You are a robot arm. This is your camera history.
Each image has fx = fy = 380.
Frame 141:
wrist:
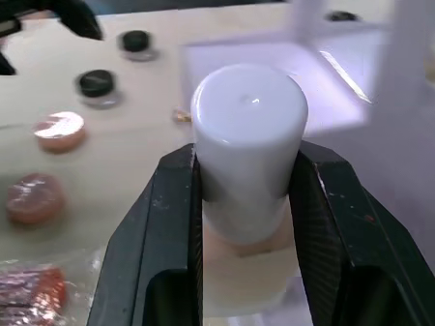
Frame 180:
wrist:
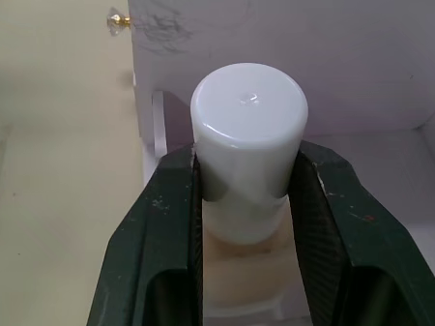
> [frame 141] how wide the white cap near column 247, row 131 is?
~2.2 cm
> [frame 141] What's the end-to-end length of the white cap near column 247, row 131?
~4.8 cm
